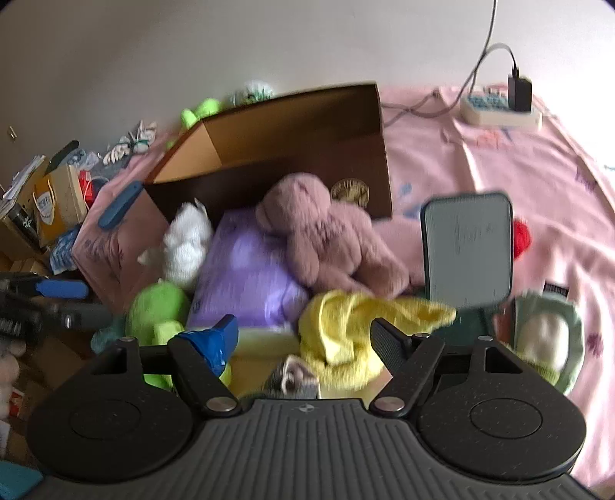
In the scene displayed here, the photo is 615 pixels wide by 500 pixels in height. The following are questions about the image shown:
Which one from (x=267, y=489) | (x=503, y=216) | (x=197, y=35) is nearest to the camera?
(x=267, y=489)

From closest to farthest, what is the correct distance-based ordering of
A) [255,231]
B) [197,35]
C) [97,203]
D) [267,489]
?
[267,489] < [255,231] < [197,35] < [97,203]

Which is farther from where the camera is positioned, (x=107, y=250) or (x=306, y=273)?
(x=107, y=250)

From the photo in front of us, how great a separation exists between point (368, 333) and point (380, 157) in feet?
0.556

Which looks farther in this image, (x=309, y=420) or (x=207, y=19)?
(x=207, y=19)

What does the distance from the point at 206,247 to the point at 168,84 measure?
68.6 cm

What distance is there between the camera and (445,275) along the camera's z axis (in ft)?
0.585

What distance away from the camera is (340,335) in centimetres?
19.7

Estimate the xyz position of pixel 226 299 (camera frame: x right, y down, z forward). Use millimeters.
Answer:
(-66, 40, 227)

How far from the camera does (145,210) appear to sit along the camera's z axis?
20.59 inches

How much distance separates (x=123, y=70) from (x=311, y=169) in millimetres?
824

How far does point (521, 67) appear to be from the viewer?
0.455m

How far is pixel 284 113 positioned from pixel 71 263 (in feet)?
2.212

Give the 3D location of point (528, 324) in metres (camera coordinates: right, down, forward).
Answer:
(0.189, 0.064, 0.187)

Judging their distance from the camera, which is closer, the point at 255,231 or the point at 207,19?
the point at 255,231

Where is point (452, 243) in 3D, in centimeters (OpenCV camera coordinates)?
(9.5, -0.5, 17.2)

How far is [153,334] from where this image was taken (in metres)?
0.219

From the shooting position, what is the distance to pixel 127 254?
462 millimetres

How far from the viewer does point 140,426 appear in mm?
43

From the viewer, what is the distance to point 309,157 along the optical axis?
0.886 ft

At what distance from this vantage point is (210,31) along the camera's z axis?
0.542m

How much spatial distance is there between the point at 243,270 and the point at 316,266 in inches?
2.46

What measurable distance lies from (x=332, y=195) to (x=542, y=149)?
387 mm
